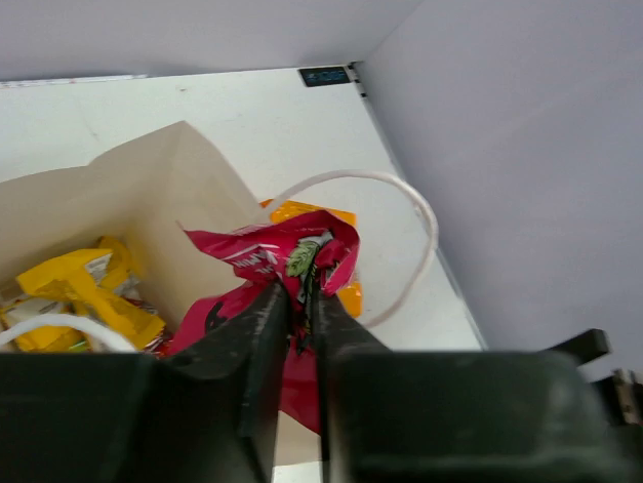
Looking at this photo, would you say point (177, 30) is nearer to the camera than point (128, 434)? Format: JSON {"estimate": false}
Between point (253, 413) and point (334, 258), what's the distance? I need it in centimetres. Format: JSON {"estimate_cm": 6.6}
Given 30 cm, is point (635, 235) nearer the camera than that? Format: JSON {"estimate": false}
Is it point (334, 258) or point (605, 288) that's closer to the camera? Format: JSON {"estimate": "point (334, 258)"}
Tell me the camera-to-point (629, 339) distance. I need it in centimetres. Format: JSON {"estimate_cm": 58.4}
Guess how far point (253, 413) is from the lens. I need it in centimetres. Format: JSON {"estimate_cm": 7.5}
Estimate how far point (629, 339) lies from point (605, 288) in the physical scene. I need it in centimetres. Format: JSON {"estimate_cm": 8.2}
